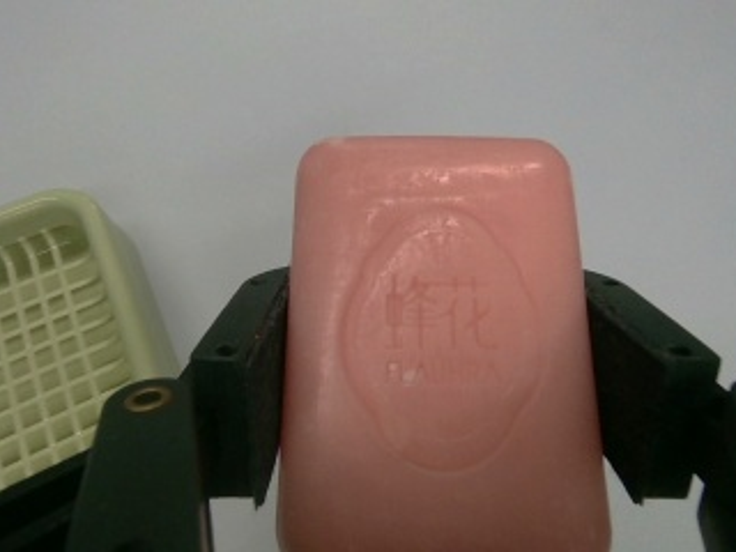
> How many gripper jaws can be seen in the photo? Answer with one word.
Two
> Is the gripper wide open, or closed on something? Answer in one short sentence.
The gripper is closed on something.
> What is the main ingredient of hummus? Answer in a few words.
Chickpeas
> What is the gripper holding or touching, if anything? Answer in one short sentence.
The gripper is holding a pink bar of soap.
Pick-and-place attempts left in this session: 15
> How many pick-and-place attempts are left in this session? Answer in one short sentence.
There are 15 attempts left in this session.
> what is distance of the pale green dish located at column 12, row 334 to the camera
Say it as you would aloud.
nineteen centimetres
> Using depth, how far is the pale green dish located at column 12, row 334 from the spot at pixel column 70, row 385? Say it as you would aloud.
three centimetres
